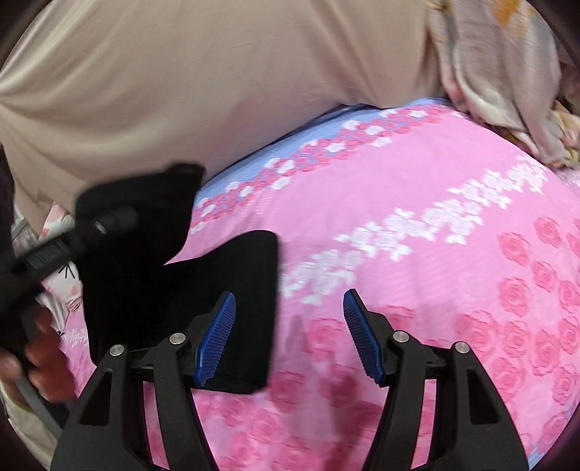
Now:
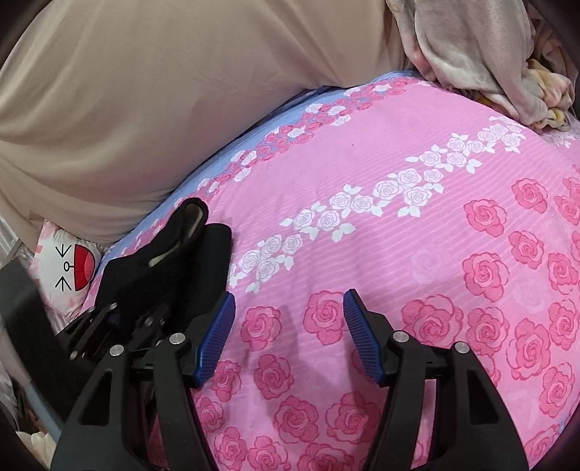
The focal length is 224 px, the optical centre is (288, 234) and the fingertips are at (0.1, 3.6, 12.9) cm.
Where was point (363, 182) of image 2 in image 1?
[412, 207]
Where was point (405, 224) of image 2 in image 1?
[453, 250]
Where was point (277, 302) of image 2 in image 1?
[339, 315]
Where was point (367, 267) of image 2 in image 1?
[425, 285]
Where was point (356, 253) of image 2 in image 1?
[414, 273]
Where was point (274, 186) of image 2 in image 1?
[321, 199]
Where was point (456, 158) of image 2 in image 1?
[490, 193]
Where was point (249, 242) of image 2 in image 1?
[302, 253]
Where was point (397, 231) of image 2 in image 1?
[447, 255]
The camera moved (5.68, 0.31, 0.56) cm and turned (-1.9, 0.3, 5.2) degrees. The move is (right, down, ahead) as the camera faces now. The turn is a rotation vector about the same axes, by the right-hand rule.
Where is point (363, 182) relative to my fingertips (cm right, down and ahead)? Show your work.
Match in image 1: (412, 207)
Lens distortion: too large to triangulate
Depth ≈ 20.7 cm
Right of the camera ≈ 7.3 cm
Down from the camera ≈ -5.1 cm
From the fingertips = (right, down, depth) - fingertips = (7.3, -5.1, 20.7) - (0.1, 3.6, 12.9) = (7.2, -8.7, 7.8) cm
Between the fingers? no
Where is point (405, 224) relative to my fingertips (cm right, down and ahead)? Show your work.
Match in image 1: (453, 250)
Lens distortion: too large to triangulate
Depth ≈ 15.2 cm
Right of the camera ≈ 8.8 cm
Down from the camera ≈ -0.8 cm
From the fingertips = (right, down, depth) - fingertips = (8.8, -0.8, 15.2) - (0.1, 3.6, 12.9) = (8.7, -4.4, 2.3) cm
Between the fingers? no
